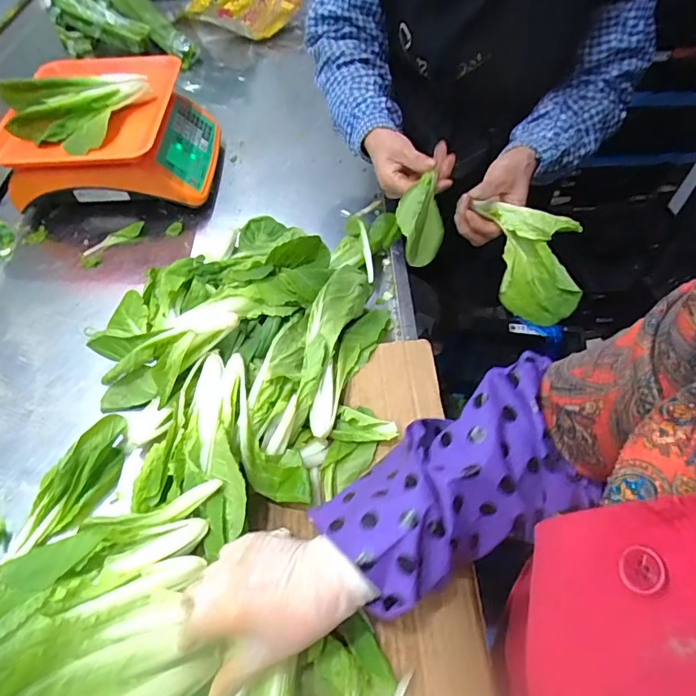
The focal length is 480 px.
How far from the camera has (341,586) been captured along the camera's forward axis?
1.051 feet

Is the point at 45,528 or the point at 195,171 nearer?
the point at 45,528

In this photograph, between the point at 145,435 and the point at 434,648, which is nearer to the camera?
the point at 434,648

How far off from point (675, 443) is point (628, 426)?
0.209ft

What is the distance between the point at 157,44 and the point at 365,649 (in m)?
1.136

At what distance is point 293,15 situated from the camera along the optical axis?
107.2 centimetres

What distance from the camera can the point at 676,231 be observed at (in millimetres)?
1081

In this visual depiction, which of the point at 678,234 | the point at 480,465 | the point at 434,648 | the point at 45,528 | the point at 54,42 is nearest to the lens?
the point at 480,465

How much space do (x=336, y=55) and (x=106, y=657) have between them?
27.56 inches

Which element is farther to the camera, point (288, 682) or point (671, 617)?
point (288, 682)

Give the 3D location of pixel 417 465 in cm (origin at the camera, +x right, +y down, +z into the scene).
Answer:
(4.8, 8.1, 33.2)

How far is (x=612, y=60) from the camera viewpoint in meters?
0.595

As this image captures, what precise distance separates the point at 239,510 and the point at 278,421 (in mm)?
106

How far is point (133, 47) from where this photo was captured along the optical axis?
101.4 cm

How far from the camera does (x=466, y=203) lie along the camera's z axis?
537mm

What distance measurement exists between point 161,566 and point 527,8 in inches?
26.87

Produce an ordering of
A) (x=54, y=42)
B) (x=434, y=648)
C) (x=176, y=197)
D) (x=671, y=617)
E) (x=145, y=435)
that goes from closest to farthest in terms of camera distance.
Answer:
(x=671, y=617) → (x=434, y=648) → (x=145, y=435) → (x=176, y=197) → (x=54, y=42)

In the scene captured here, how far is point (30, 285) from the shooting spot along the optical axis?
650 mm

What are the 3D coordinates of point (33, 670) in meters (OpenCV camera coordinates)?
(-0.210, 0.215, 0.313)

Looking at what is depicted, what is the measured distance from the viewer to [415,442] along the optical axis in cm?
35.3

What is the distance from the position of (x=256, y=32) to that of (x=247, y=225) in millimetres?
708

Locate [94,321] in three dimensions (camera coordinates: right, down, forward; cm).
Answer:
(-32.8, -3.4, 61.4)

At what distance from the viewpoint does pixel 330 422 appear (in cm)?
48.4
